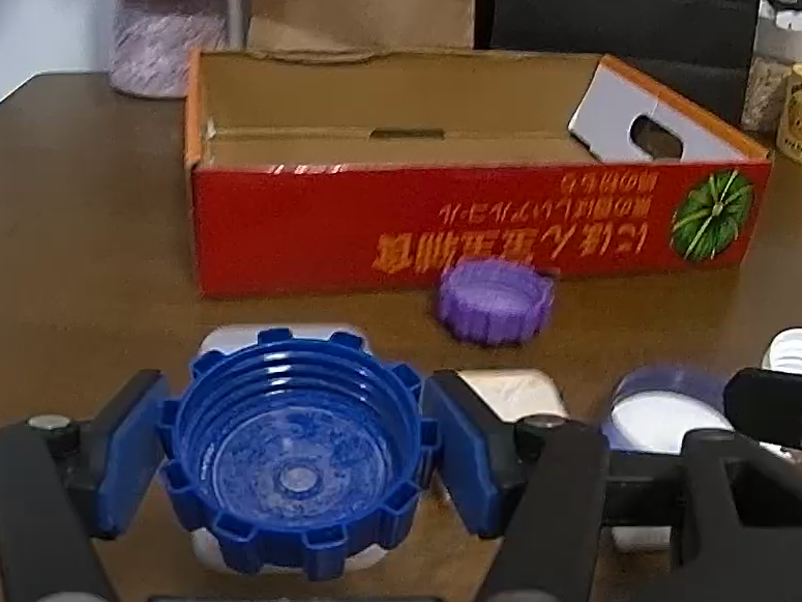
object width the blue ridged cap located at x=302, y=448: 4.8 centimeters.
lens-to-blue ridged cap located at x=302, y=448 distance: 14.4 centimeters.
distance from camera to the red cardboard box: 35.7 centimeters.
